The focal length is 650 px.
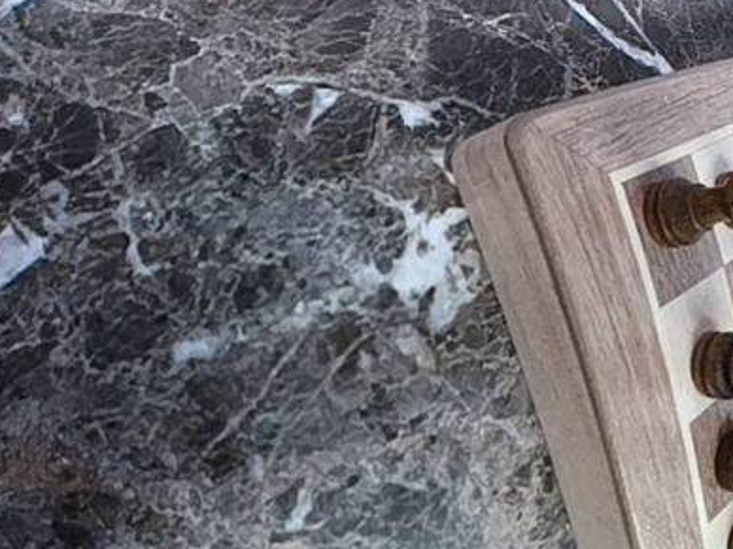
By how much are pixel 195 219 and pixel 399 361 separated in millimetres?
53

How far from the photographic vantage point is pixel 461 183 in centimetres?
14.9

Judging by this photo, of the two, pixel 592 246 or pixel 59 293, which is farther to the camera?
pixel 592 246

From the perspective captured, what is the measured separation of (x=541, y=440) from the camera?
6.13 inches

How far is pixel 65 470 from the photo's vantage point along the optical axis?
11.1 centimetres

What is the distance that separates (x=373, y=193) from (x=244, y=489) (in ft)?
0.226

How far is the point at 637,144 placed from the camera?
5.67 inches

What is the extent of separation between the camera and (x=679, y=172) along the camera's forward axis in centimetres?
15.0

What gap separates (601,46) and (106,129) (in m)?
0.140

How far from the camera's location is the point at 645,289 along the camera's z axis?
5.55 inches

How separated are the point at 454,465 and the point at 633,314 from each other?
0.054 meters

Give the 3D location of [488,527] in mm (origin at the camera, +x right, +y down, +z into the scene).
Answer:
(30, 61, 147)

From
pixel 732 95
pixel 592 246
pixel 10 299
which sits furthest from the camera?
pixel 732 95

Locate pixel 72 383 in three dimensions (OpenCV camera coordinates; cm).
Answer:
(-5.6, 2.0, 11.3)

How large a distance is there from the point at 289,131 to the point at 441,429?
74 millimetres

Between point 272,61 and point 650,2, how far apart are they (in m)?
0.136

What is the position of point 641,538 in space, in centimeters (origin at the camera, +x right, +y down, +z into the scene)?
(6.6, 6.2, 13.7)

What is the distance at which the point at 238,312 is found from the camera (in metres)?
0.128

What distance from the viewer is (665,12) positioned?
0.638 ft

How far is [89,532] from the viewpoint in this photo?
0.111 metres

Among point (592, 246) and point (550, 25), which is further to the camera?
point (550, 25)

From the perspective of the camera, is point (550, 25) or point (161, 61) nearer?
point (161, 61)

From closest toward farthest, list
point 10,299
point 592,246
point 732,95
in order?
point 10,299 → point 592,246 → point 732,95
